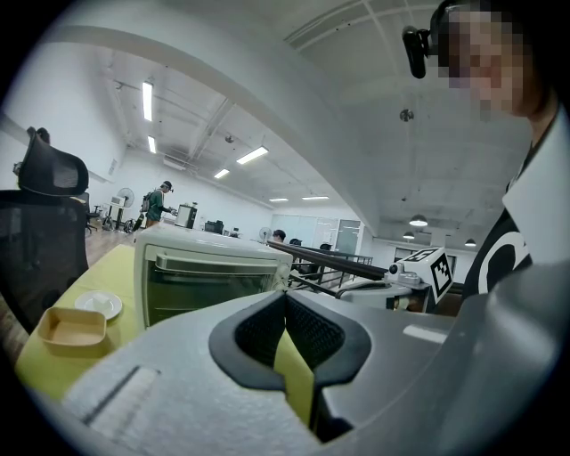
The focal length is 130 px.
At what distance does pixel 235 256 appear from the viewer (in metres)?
0.316

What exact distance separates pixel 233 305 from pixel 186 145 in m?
5.773

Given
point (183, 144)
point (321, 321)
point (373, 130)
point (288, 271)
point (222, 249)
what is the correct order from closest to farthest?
point (321, 321), point (222, 249), point (288, 271), point (373, 130), point (183, 144)

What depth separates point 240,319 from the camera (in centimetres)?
6.0

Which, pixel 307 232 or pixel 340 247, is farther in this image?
pixel 307 232

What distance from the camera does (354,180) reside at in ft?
8.453

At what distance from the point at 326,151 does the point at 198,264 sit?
79.61 inches

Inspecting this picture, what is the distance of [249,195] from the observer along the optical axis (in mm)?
6168

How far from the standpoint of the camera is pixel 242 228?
5.975m

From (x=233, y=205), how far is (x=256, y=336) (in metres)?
6.432

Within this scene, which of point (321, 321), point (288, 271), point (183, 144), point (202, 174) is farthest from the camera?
point (202, 174)

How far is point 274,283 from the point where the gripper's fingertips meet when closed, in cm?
32.6

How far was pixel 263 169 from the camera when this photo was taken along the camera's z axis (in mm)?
4847

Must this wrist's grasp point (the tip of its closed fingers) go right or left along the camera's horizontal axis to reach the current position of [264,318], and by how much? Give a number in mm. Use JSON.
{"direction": "left", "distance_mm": 20}

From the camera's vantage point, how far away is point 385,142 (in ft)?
6.570

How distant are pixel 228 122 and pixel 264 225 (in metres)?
4.404

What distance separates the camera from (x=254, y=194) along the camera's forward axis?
6.202 meters

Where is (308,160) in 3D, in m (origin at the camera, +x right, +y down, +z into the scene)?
(0.359, -0.913, 1.776)

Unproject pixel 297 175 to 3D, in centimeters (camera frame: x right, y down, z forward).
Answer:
(51.4, -183.8, 481.1)

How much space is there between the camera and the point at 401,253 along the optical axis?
5.564 metres

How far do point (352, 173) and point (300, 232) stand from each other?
3851mm

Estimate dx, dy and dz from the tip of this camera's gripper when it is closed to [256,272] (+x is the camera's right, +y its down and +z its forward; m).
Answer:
(-0.079, 0.071, 0.228)

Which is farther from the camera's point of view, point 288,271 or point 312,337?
point 288,271

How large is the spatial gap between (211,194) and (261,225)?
2690 millimetres

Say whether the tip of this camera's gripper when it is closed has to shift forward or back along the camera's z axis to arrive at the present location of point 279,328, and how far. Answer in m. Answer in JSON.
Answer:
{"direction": "back", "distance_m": 0.022}

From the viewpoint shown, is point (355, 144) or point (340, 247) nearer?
point (355, 144)

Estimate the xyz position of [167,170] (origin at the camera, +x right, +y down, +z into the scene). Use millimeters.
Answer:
(-4633, -2198, 4185)
